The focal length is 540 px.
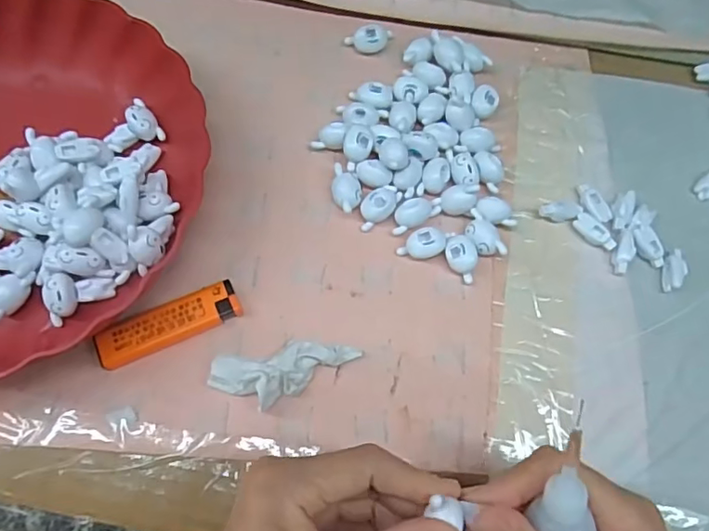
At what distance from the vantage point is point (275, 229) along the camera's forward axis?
340 millimetres

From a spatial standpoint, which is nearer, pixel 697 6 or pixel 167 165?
pixel 167 165

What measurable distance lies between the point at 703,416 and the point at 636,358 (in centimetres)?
4.7

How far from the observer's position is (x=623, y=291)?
33.4cm

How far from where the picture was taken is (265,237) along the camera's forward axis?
0.338 metres

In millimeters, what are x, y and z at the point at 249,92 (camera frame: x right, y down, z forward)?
(-74, -122, 378)

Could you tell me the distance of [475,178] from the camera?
342 millimetres

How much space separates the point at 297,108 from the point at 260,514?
0.877 ft

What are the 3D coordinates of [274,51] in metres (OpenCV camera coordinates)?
(-0.059, -0.158, 0.395)

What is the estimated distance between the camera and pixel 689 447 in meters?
0.302

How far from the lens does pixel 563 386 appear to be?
308mm

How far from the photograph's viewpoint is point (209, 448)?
0.951 feet

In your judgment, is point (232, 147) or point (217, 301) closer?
point (217, 301)

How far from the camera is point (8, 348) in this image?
0.296 metres

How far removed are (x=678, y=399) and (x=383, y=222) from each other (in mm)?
203

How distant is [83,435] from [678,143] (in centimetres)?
42.2

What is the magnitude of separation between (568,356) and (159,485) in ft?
0.786

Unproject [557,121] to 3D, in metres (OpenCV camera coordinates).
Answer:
(0.143, -0.102, 0.378)

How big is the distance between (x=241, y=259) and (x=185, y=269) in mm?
33

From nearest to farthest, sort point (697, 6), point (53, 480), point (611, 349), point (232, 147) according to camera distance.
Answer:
point (53, 480)
point (611, 349)
point (232, 147)
point (697, 6)

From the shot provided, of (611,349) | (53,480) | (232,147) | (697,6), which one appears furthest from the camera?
(697,6)

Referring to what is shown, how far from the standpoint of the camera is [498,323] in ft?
1.056
